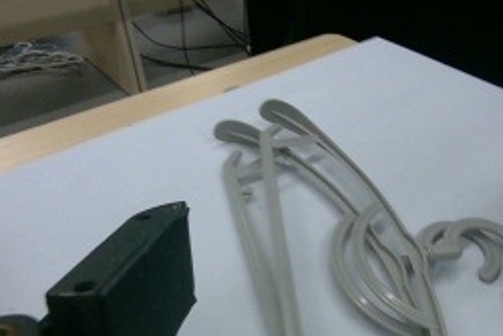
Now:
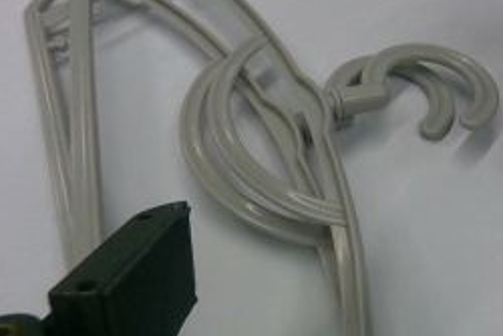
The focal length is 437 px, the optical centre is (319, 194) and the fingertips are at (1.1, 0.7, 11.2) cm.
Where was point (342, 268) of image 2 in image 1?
out of view
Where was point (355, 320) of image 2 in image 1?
out of view
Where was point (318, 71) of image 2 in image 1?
[416, 229]
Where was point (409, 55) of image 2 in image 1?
[474, 225]
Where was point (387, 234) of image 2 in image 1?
out of view
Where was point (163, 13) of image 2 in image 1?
[311, 176]
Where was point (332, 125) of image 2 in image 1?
[427, 266]
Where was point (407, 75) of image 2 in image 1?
[470, 236]
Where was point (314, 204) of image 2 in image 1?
[415, 312]
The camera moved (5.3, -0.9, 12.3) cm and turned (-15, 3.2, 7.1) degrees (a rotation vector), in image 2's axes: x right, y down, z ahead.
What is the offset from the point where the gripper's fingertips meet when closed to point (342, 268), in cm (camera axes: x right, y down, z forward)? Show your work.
Match in image 1: out of view, so can't triangulate
Depth ≈ 15.8 cm
Right of the camera = (x − centre x) × depth / focal length = (342 − 319) × 15.8 / 437 = 0.8 cm
Down from the camera = (y − centre y) × depth / focal length = (268 − 194) × 15.8 / 437 = 2.7 cm
From the fingertips = (right, down, depth) − fingertips = (0.8, 2.7, 15.8) − (1.1, 0.7, 11.2) = (-0.3, 2.0, 4.6) cm
Would the fingertips close on that exact spot? no
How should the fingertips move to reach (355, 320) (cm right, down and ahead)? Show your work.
Match in image 1: out of view, so can't triangulate
Depth ≈ 15.1 cm
Right of the camera = (x − centre x) × depth / focal length = (355 − 319) × 15.1 / 437 = 1.2 cm
Down from the camera = (y − centre y) × depth / focal length = (320 − 194) × 15.1 / 437 = 4.4 cm
From the fingertips = (right, down, depth) − fingertips = (1.2, 4.4, 15.1) − (1.1, 0.7, 11.2) = (0.1, 3.7, 3.9) cm
Would the fingertips close on that exact spot? no
